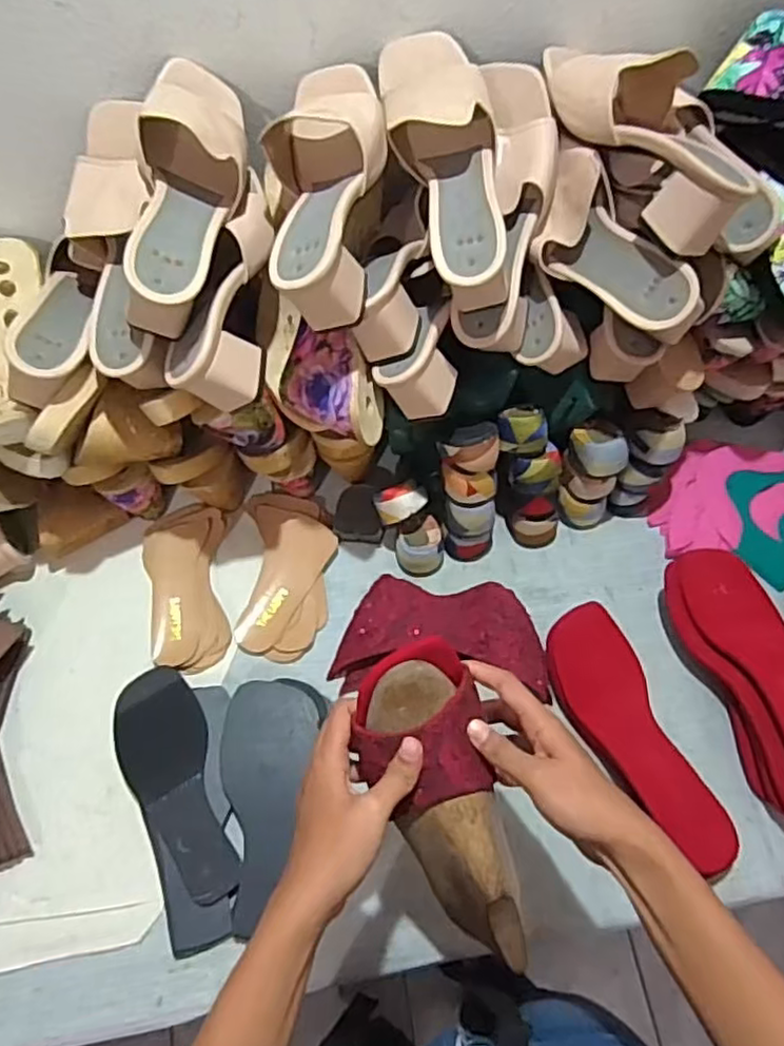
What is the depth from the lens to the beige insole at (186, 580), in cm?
72.3
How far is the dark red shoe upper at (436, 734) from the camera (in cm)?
43.9
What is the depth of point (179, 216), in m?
0.502
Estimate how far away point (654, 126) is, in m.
0.521
